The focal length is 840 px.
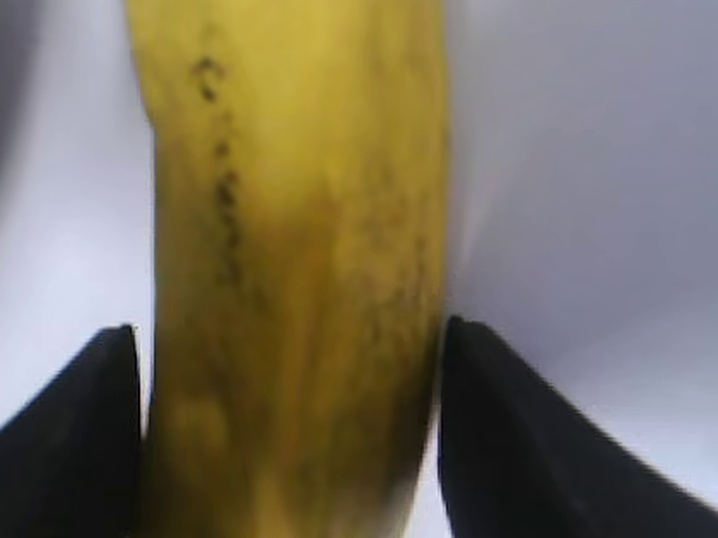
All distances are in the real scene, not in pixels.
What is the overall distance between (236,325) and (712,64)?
7.0 cm

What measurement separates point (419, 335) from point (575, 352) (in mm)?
33

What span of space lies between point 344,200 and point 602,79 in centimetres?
4.6

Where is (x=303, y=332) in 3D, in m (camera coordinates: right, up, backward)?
(-0.006, -0.007, -0.095)

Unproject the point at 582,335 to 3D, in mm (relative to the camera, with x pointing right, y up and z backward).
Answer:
(33, -10, -128)

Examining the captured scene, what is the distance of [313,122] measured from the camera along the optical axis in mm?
90

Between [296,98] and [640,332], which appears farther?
[640,332]

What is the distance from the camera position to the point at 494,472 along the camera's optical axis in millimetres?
100

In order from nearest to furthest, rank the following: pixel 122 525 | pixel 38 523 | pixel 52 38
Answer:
pixel 38 523, pixel 122 525, pixel 52 38

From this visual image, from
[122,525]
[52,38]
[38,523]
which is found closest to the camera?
[38,523]

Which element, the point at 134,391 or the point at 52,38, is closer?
the point at 134,391

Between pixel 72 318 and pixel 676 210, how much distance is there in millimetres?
108

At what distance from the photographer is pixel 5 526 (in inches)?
2.83

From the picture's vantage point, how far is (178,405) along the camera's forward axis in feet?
0.33

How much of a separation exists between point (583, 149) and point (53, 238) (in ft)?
0.32

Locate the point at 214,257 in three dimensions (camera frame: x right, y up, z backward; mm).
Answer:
(-16, 1, -94)

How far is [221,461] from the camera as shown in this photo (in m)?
0.10

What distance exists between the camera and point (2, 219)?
0.16 m

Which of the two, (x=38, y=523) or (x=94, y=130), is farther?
(x=94, y=130)

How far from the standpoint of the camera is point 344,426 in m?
0.10

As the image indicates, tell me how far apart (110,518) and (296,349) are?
32 millimetres

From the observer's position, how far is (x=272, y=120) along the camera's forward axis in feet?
0.29

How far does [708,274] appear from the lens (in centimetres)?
12.0
